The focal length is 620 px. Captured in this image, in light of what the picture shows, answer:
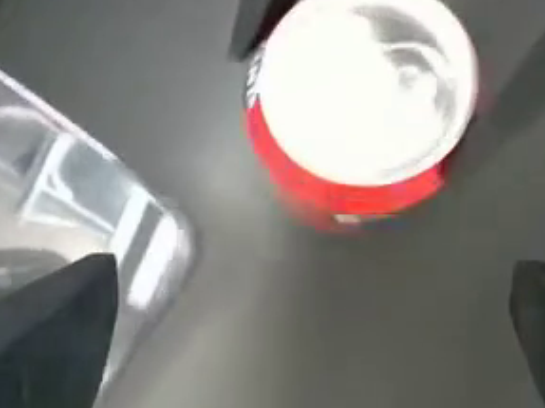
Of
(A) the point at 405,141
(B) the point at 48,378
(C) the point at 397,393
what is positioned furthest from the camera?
(C) the point at 397,393

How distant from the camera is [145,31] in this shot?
0.345 metres

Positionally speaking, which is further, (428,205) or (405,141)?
(428,205)

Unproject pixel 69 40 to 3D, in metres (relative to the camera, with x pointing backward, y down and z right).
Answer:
(-0.348, -0.094, -0.117)

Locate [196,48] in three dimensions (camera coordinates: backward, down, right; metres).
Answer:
(-0.342, -0.088, -0.043)

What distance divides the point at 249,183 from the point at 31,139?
0.418ft

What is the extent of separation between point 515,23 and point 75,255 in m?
0.273

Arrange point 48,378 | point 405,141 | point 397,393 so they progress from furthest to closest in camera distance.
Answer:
1. point 397,393
2. point 405,141
3. point 48,378

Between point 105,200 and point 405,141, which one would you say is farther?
point 105,200

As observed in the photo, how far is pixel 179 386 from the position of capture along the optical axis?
33.5 centimetres

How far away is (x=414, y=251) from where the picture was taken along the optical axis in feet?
1.082

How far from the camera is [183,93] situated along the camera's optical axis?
34.2 centimetres

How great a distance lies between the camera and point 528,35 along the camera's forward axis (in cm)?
33.1

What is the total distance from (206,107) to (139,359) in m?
0.143

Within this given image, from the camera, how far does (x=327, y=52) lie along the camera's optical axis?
0.145m

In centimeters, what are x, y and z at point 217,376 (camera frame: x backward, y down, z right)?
(-33.3, 9.3, -3.0)

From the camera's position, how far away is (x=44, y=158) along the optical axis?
1.129ft

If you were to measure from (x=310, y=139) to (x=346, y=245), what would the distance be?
192 mm

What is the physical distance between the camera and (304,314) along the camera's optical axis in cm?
33.2

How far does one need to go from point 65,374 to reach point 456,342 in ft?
0.905

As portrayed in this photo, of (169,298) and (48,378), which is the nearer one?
(48,378)

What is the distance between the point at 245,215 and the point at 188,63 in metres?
0.091

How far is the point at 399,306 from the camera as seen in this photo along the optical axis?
329 millimetres
